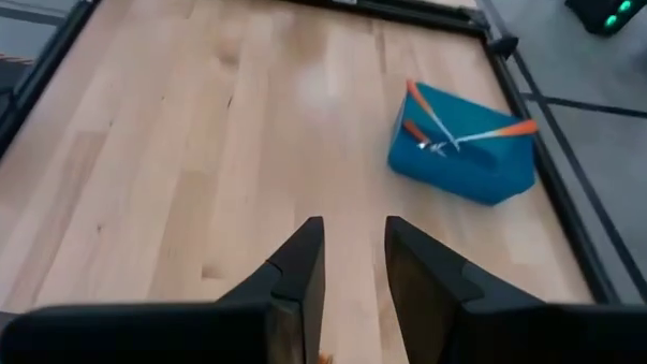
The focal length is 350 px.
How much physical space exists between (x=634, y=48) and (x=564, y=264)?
3437 millimetres

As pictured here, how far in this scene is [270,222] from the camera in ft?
1.351

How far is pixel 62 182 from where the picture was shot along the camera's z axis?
1.274 ft

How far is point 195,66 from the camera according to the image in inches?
20.89

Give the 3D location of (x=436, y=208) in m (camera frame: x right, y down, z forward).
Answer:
(0.151, 0.036, 0.471)

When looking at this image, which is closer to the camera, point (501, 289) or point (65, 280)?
point (501, 289)

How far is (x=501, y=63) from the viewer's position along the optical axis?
67.9 centimetres

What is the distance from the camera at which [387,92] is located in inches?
23.00

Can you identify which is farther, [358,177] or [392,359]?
[358,177]

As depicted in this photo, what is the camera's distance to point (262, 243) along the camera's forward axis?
1.299 ft

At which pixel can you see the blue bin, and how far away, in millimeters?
[462,174], 451 millimeters

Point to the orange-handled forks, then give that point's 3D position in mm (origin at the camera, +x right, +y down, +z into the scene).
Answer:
(511, 129), at (269, -75, 502)

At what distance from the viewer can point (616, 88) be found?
245.3cm

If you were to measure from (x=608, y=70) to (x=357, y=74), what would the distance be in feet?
9.540

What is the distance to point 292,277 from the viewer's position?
70 millimetres

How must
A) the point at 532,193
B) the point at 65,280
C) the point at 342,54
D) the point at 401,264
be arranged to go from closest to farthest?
1. the point at 401,264
2. the point at 65,280
3. the point at 532,193
4. the point at 342,54

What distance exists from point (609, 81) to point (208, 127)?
305.6 centimetres

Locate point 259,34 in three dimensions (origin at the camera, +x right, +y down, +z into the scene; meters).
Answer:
(-0.111, -0.254, 0.603)

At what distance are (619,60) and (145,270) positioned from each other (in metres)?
3.535
